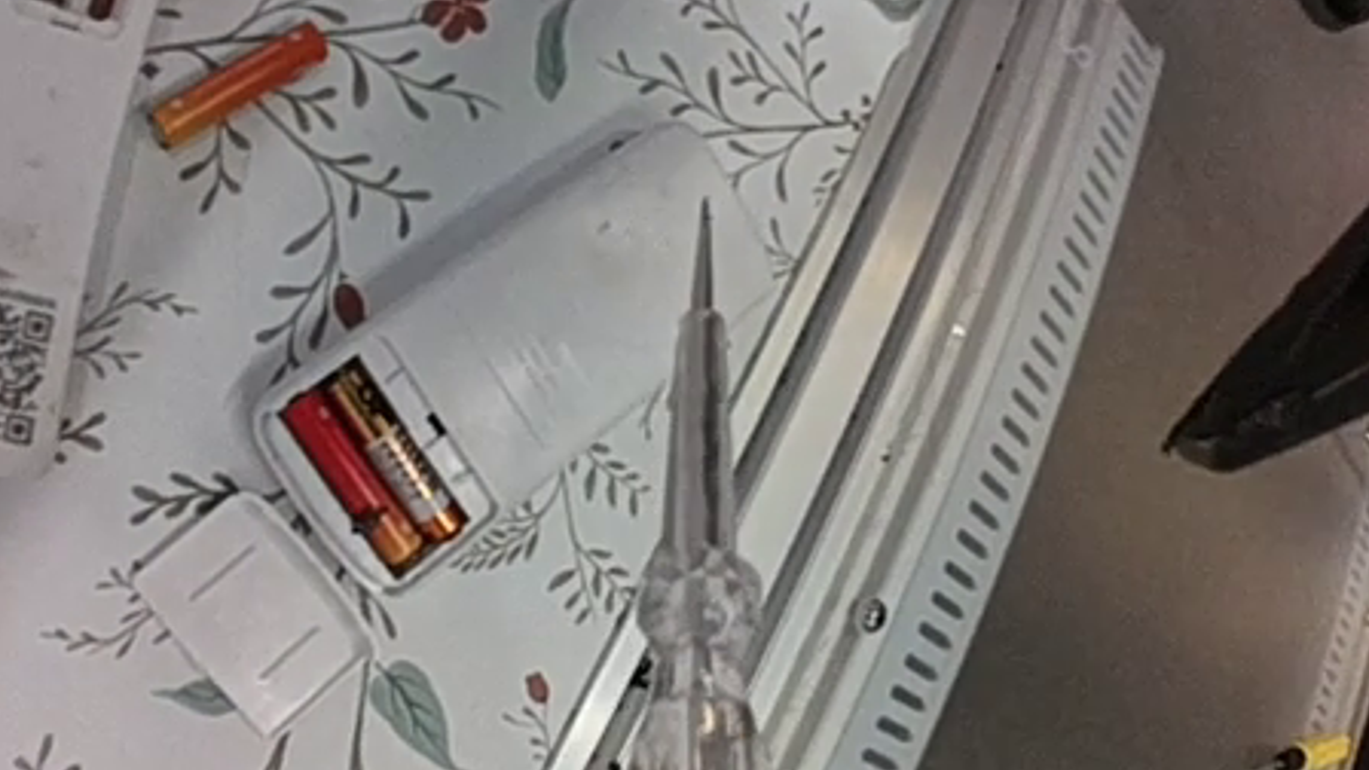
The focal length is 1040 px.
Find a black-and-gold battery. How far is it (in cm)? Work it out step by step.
Pixel: (359, 401)
Edge pixels: (339, 373), (453, 536)
Apparent span = sqrt((453 - 339)^2 + (536 - 373)^2) = 199 px
Actual span: about 4.4 cm
Distance from the camera = focal length * actual span / apparent span = 1040 * 4.4 / 199 = 23.0 cm
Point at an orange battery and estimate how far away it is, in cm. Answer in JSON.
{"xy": [297, 50], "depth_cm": 21.4}
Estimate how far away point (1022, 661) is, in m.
0.346
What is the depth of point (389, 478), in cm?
21.7
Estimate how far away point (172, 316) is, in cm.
20.4
